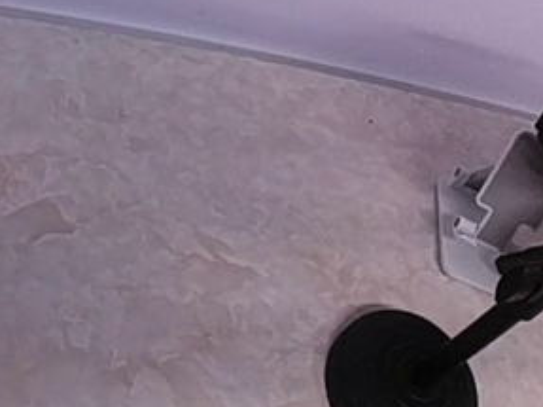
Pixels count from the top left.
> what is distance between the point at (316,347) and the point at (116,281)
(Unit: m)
I get 0.133 m.
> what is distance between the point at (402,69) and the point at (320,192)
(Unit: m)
I get 0.233 m.
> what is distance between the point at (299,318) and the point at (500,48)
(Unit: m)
I get 0.417 m.
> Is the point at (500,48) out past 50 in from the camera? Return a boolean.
False
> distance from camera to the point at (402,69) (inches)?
26.6 in or so.
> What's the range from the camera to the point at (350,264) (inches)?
The camera is 18.7 in from the point at (350,264).
